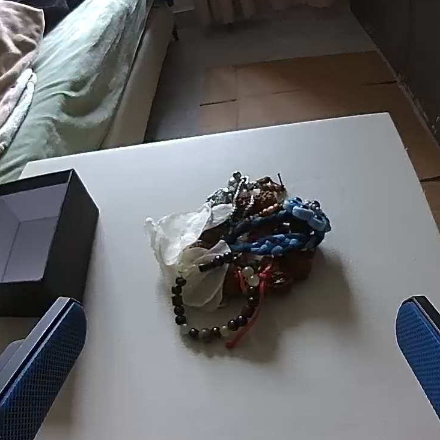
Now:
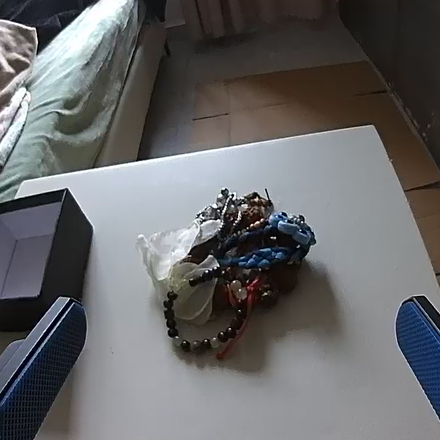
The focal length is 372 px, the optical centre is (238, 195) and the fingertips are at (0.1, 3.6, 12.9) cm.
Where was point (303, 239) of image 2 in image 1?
[319, 226]
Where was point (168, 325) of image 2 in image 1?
[175, 312]
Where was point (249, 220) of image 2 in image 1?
[262, 205]
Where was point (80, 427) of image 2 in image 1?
[84, 418]
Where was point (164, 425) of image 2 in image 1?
[171, 417]
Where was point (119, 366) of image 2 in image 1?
[125, 354]
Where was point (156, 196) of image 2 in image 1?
[166, 178]
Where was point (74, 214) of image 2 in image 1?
[80, 196]
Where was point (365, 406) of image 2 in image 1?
[379, 400]
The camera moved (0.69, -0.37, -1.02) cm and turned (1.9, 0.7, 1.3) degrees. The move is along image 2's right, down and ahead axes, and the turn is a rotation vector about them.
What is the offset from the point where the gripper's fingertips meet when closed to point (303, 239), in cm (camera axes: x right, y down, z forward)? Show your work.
In image 1: (319, 226)
Lens distortion: too large to triangulate
Depth ≈ 25.9 cm
Right of the camera = (x − centre x) × depth ÷ focal length = (303 − 238) × 25.9 ÷ 372 = 4.5 cm
Down from the camera = (y − centre y) × depth ÷ focal length = (239 − 195) × 25.9 ÷ 372 = 3.1 cm
Offset = (right, down, depth) − fingertips = (4.5, 3.1, 25.9) − (0.1, 3.6, 12.9) = (4.4, -0.5, 13.0) cm
Would closing now pinch that exact spot? no
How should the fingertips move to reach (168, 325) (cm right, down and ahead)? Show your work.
In image 1: (175, 312)
Lens distortion: small
With the camera's turn undone = (175, 312) rotated by (-1.9, -0.7, -1.3) degrees = (172, 327)
Shift in x = 172 − 168 = 4 px, too small to triangulate
Depth ≈ 26.1 cm
Right of the camera ≈ -5.3 cm
Down from the camera ≈ 9.6 cm
Offset = (right, down, depth) − fingertips = (-5.3, 9.6, 26.1) − (0.1, 3.6, 12.9) = (-5.4, 6.0, 13.2) cm
Would closing now pinch that exact spot? no
